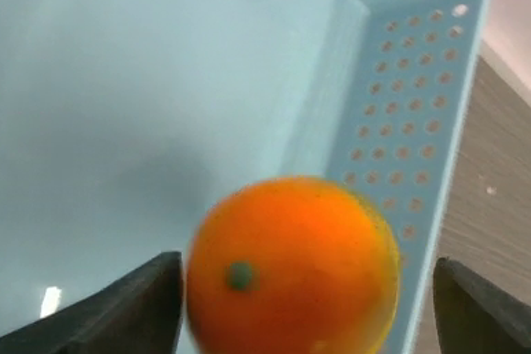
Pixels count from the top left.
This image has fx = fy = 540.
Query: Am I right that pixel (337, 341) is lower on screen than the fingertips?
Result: Yes.
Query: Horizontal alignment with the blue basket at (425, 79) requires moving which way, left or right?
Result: Right.
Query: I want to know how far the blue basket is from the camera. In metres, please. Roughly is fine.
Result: 0.30 m.
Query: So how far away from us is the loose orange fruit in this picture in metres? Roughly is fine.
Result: 0.13 m.
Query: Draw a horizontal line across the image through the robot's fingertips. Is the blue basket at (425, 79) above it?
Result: Yes.
